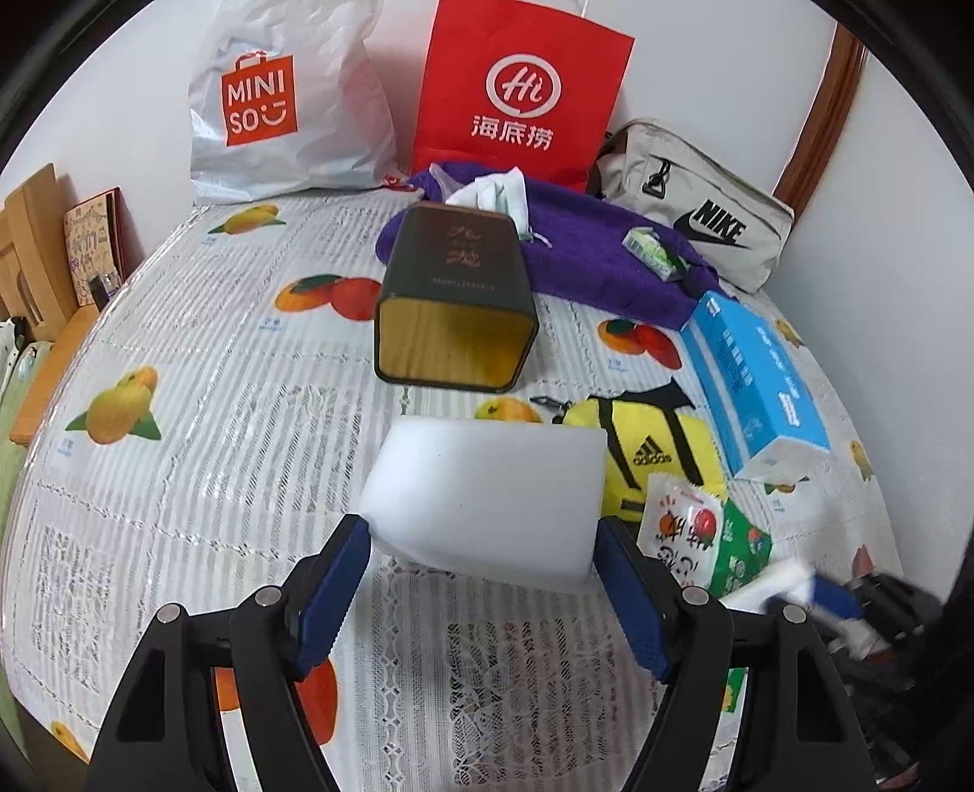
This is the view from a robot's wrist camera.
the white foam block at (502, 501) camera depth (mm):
114
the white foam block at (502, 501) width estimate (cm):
5.1
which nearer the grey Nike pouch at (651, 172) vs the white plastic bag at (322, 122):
white plastic bag
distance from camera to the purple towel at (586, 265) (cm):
27.2
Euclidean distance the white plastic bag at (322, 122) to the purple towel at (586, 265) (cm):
29.2
